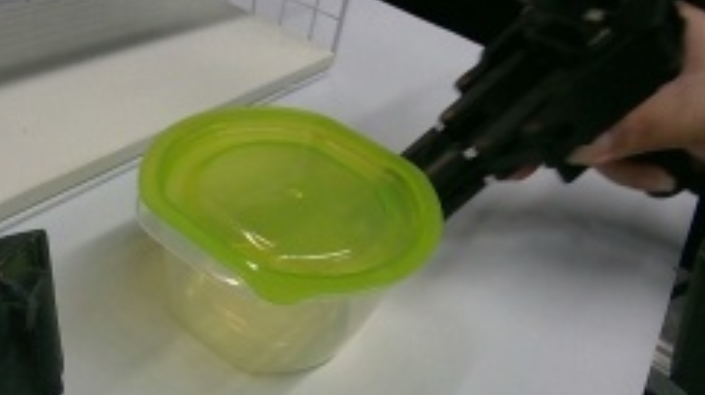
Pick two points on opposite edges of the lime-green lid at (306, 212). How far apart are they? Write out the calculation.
Physical span ≈ 10.3 cm
Endpoints: (162, 131), (412, 272)
Span in the image = √((412 − 162)² + (272 − 131)²) = 287 px
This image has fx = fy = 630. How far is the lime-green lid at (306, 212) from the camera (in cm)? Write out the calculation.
Depth = focal length × physical span / span in the image = 630 × 10.3 / 287 = 22.6 cm
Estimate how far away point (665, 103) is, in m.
0.259
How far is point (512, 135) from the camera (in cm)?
25.4
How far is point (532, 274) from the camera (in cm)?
31.8
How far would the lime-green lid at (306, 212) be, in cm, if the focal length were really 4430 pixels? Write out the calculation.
Depth = focal length × physical span / span in the image = 4430 × 10.3 / 287 = 159.0 cm
